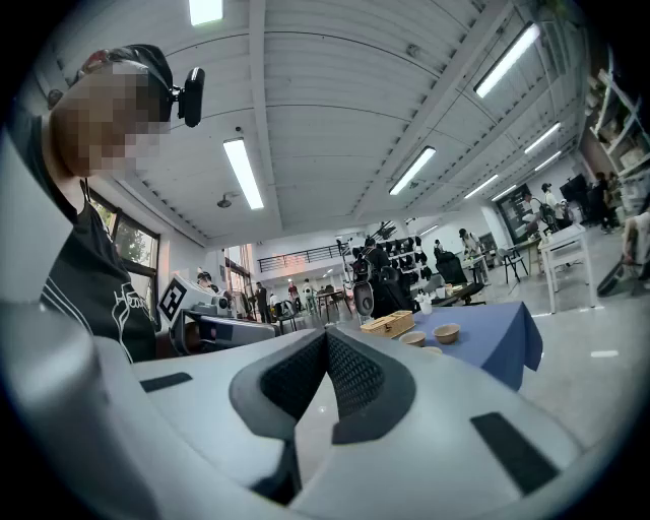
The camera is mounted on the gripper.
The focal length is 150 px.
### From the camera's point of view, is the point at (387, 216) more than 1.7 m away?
Yep.

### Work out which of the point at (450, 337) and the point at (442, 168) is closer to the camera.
point at (450, 337)

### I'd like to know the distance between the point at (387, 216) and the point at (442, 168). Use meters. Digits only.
1.8

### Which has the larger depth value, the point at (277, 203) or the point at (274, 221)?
point at (274, 221)

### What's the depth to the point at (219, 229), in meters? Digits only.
3.0

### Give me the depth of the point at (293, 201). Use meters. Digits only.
2.9

